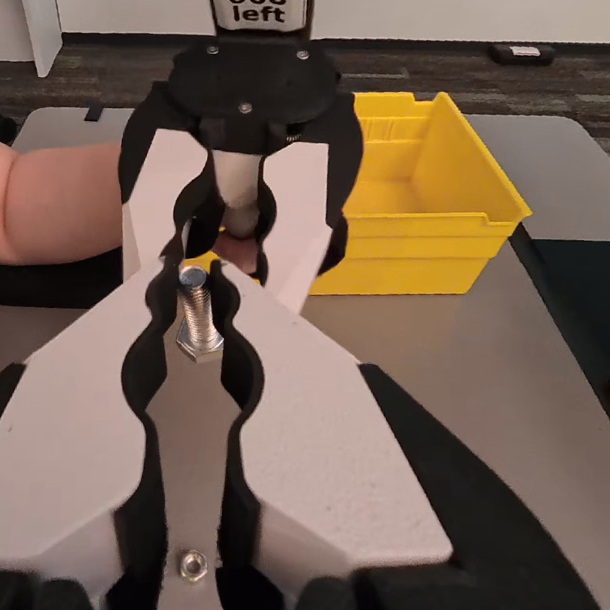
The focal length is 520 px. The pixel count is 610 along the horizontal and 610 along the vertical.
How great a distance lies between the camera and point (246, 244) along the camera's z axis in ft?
0.84

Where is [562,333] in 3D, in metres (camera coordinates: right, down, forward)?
(0.213, 0.027, 0.513)

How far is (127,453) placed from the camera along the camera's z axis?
0.241 ft

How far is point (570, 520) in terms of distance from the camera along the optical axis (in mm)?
390

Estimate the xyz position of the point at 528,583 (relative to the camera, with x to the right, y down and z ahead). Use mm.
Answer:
(25, 33, 68)

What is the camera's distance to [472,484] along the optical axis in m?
0.08

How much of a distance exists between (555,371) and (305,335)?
42.7 centimetres

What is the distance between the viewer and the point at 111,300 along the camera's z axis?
0.350ft

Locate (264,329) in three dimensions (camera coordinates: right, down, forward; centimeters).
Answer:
(-1.0, 0.5, 10.4)

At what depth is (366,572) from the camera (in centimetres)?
6.5

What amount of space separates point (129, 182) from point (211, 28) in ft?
9.44

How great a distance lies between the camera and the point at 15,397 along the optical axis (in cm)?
7.9

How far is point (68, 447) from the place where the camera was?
0.238 ft

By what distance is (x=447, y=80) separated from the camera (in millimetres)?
2685

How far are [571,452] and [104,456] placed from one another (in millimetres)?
425
